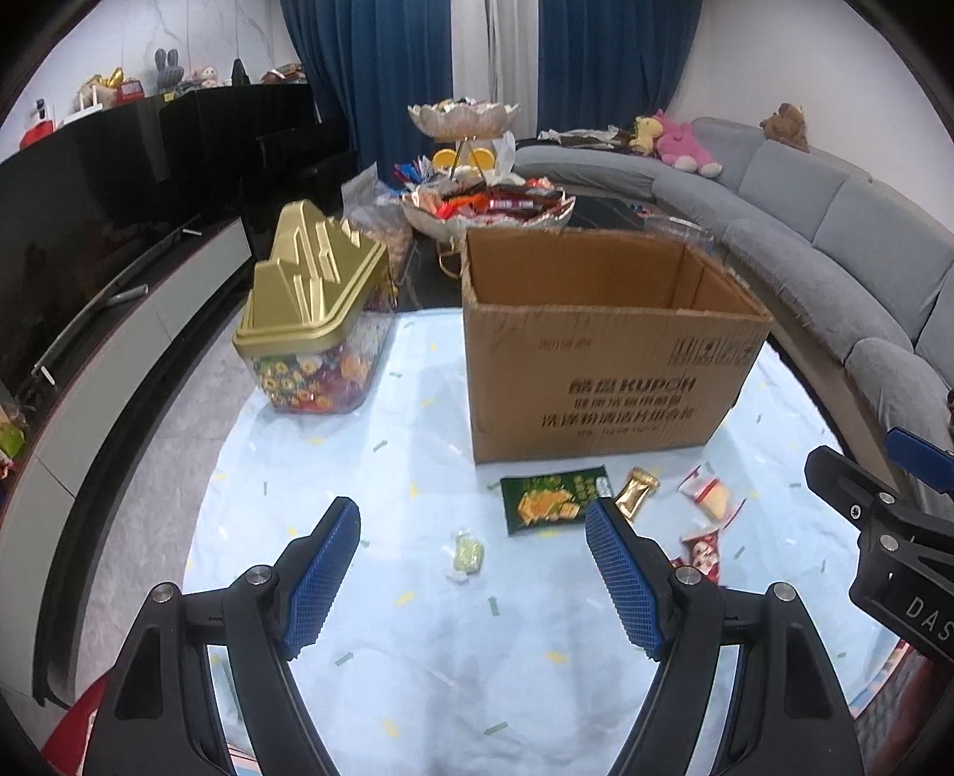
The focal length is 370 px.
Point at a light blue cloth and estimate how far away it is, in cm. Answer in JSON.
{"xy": [432, 672], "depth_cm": 19.3}
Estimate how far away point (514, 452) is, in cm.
29.5
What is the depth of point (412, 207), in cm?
47.1
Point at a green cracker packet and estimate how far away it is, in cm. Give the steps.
Pixel: (544, 499)
Opposite edges: (504, 507), (611, 489)
Span in pixels = sqrt((611 - 504)**2 + (507 - 489)**2) = 109 px
Physical span ~ 8.5 cm
Depth = focal length * physical span / span in pixels = 370 * 8.5 / 109 = 28.9 cm
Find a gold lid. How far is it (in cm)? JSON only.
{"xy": [313, 286], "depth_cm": 29.1}
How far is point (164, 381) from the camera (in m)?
0.953
